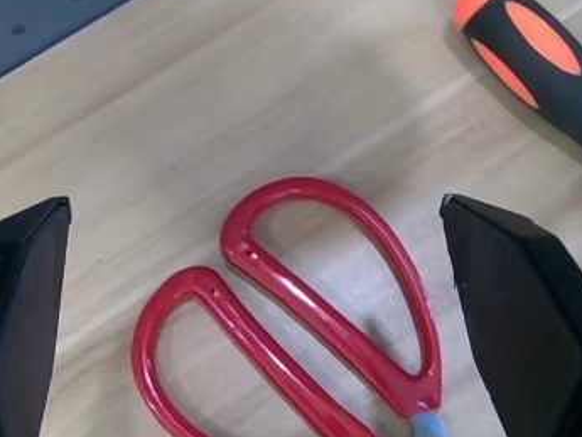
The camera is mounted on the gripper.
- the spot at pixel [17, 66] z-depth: 9.7 in
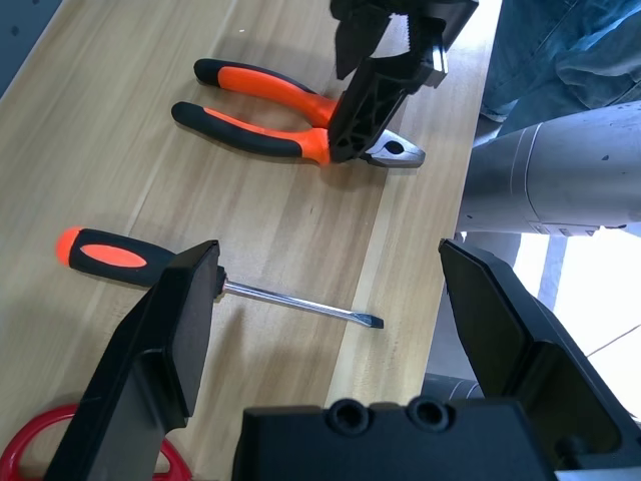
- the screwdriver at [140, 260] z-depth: 8.7 in
